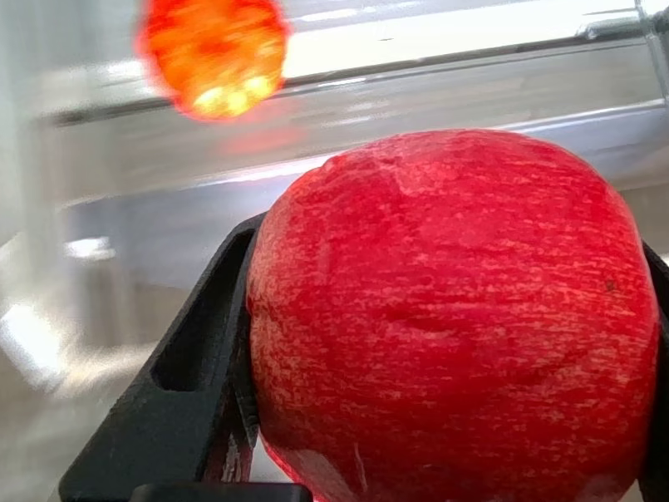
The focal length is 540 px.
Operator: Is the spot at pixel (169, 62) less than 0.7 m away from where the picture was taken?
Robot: Yes.
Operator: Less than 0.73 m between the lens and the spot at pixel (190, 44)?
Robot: Yes.
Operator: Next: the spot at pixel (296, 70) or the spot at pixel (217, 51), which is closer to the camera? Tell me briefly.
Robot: The spot at pixel (217, 51), I think.
